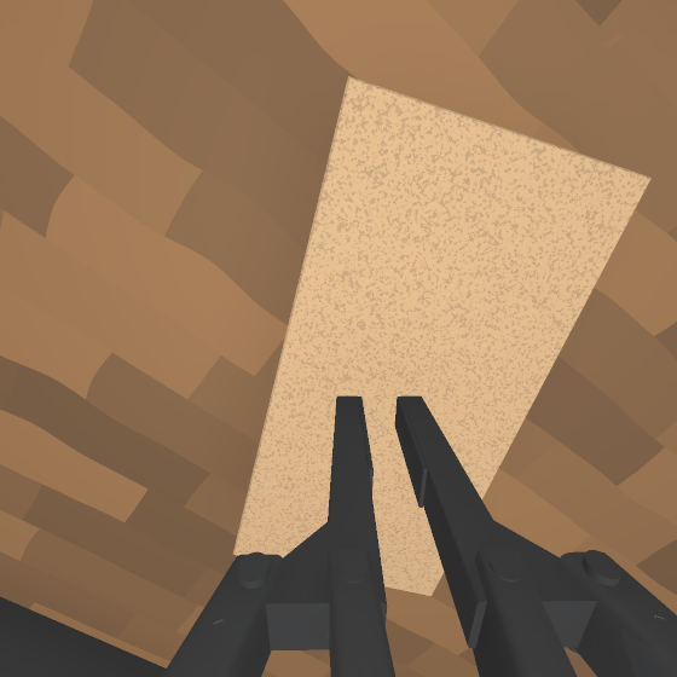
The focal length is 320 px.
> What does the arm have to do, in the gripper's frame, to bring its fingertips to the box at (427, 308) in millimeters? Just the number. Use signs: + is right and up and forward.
19, 29, 20
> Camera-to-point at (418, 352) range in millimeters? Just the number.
120
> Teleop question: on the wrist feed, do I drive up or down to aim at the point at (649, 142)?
up
